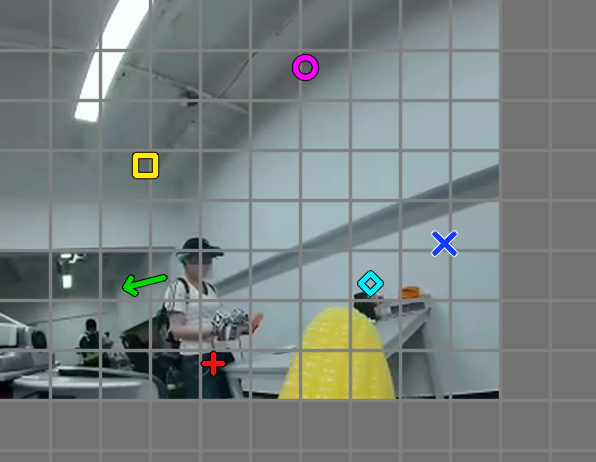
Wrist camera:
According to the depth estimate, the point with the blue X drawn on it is 1.26 m from the camera.
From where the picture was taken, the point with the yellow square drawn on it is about 3.67 m away.
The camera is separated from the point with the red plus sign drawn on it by 1.27 m.
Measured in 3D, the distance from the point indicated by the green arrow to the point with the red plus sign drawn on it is 5.21 m.
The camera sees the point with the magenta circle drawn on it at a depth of 2.32 m.
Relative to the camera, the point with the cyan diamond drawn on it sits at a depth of 1.62 m.
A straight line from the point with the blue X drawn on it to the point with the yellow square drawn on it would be 3.66 m long.
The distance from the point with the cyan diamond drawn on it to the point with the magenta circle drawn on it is 2.02 m.
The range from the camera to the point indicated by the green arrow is 5.62 m.
